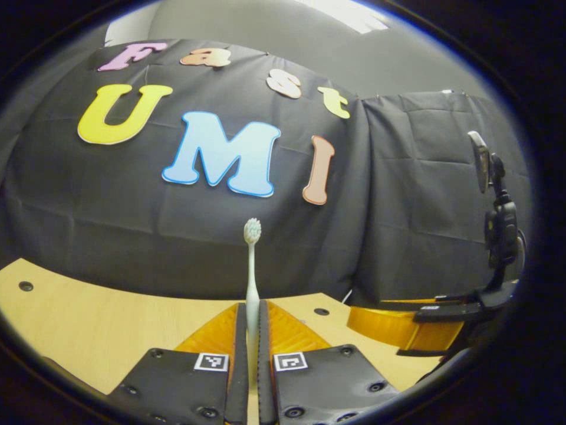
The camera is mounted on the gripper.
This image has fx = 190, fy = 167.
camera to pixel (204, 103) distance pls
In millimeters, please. about 597 millimeters
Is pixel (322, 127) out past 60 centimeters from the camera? yes
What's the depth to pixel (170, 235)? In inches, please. about 21.6 inches
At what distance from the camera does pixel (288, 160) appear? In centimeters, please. about 78.9 centimeters
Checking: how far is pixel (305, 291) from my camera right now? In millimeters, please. about 837 millimeters
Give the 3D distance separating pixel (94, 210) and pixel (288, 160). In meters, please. about 0.796 meters
